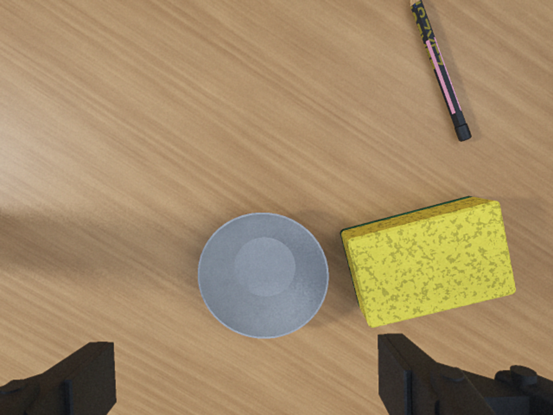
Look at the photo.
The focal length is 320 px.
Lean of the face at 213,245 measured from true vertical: 41 degrees
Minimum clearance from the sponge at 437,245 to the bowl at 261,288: 18 mm
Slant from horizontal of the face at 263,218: 49 degrees
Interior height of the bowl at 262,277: 25 mm
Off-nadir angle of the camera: 8 degrees
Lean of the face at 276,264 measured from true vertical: 90 degrees
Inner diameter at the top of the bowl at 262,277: 103 mm
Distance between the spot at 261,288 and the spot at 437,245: 148 mm
